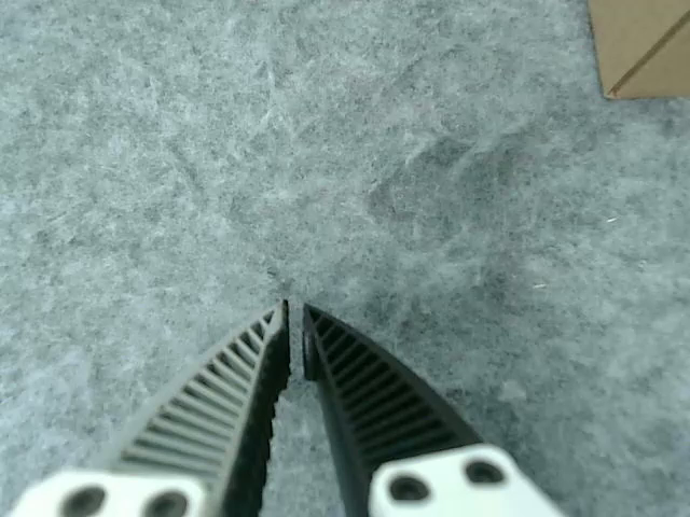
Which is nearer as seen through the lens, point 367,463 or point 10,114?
point 367,463

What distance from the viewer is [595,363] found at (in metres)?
0.143

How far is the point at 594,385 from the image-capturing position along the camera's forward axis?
0.141 meters

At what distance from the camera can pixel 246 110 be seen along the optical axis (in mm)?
163

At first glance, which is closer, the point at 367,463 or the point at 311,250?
the point at 367,463

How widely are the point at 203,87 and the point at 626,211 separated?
143 mm

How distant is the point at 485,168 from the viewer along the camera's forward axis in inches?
6.13

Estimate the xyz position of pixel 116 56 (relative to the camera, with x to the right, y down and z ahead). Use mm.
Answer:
(-78, -72, 169)

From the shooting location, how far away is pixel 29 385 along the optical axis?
5.80 inches

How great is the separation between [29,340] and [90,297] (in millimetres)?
22

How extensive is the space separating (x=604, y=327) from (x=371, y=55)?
0.114m

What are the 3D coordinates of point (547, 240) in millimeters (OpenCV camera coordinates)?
(62, -7, 150)

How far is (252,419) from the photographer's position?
0.092 m

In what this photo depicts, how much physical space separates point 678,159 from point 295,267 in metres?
0.126

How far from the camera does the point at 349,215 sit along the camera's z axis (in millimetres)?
154

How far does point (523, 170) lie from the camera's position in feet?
0.509

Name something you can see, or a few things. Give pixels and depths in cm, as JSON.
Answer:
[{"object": "cardboard box", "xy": [647, 42], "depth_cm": 13.5}]

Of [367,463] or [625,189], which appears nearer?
[367,463]
